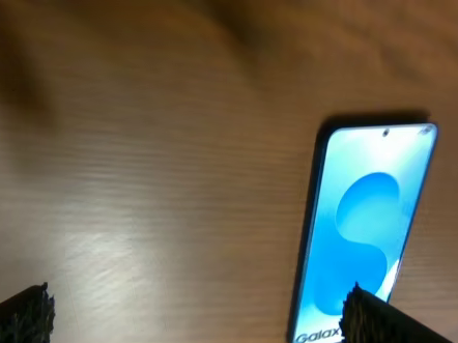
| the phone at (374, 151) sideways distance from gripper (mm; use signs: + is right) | 96 |
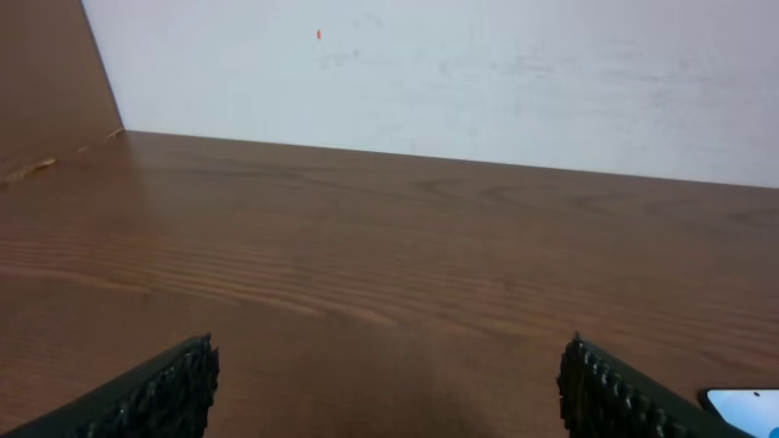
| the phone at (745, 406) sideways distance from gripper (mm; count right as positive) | 234 |
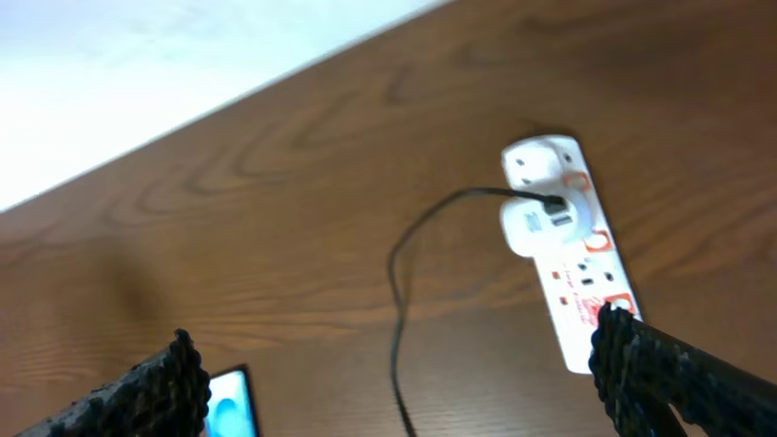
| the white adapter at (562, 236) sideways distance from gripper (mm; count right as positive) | 139 |
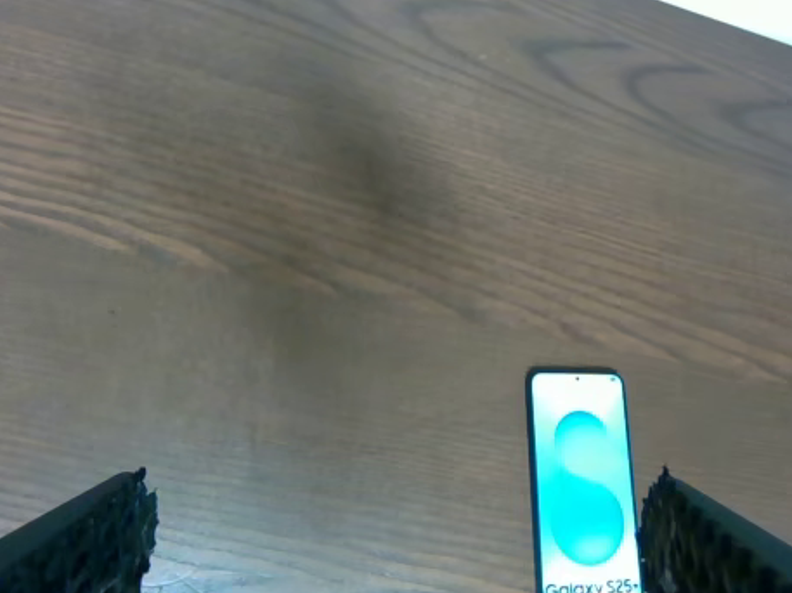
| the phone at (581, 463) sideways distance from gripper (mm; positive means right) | 124 |
